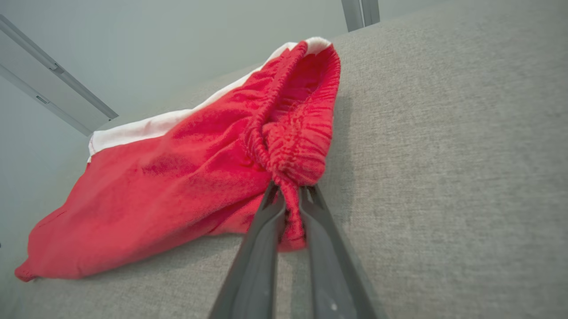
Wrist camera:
[INFO] the point at (100, 112) distance from lens: 91.6 centimetres.
[INFO] estimated depth of the point at (81, 37): 64.9 centimetres.
[INFO] the point at (280, 35) range from camera: 55.1 centimetres.
[INFO] the point at (234, 161) depth estimate: 12.6 centimetres.
